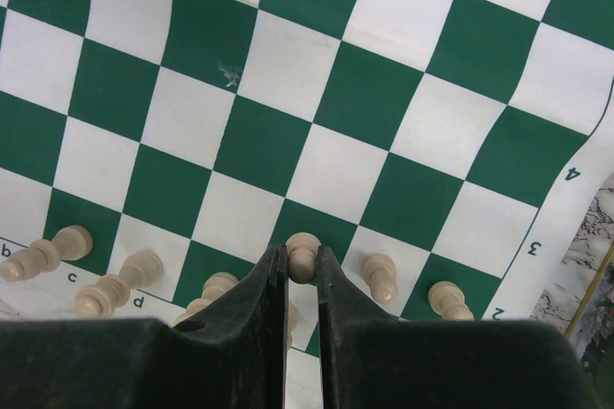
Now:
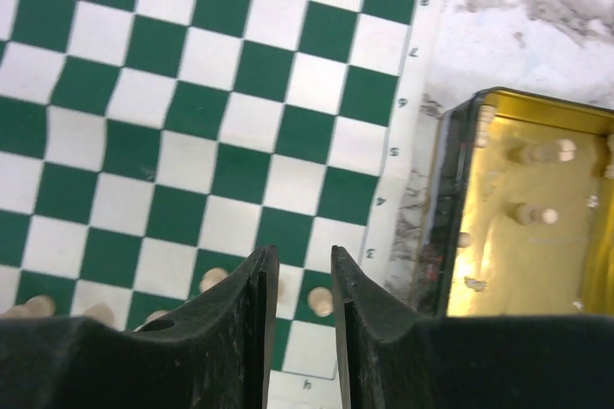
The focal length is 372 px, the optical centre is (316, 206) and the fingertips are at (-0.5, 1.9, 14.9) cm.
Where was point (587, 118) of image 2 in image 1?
out of view
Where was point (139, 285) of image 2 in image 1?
[200, 235]
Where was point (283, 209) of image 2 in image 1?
[420, 163]
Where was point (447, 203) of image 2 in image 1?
out of view
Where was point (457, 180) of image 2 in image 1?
out of view
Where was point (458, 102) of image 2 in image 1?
out of view
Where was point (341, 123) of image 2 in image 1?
[546, 36]
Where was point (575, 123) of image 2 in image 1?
out of view
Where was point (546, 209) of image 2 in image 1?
out of view
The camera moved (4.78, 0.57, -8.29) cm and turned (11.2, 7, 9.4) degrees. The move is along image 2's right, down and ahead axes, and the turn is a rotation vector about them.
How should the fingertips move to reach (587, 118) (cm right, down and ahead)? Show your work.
Same point in image 1: out of view, so can't triangulate
Depth by eye: about 23.6 cm
Right of the camera: about 17.4 cm
Down from the camera: about -5.7 cm
From the fingertips = (right, down, depth) - fingertips = (17.4, -5.7, 23.6) - (-0.5, 1.9, 14.9) = (17.9, -7.6, 8.7) cm
Between the fingers? no
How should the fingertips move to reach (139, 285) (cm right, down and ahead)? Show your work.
Same point in image 1: (200, 235)
Lens distortion: small
Without the rotation = (200, 235) rotated by (-11.2, -7, -9.4) degrees = (155, 338)
Shift in y = 338 - 285 = 53 px
Pixels from centre = 338 - 206 = 132 px
Depth = (focal length * move down - pixels from centre * move ahead) / shift = (372 * 0.57 - 132 * (-8.29)) / 53 = (212.04 - (-1094.28)) / 53 = 1306.32 / 53 = 24.6 cm
Right of the camera = (x - centre x) * depth / focal length = (139 - 316) * 24.6 / 372 = -11.7 cm
Down from the camera = (y - centre y) * depth / focal length = (285 - 206) * 24.6 / 372 = 5.2 cm
From the fingertips = (right, down, depth) - fingertips = (-11.7, 5.2, 24.6) - (-0.5, 1.9, 14.9) = (-11.2, 3.3, 9.7) cm
Between the fingers? no
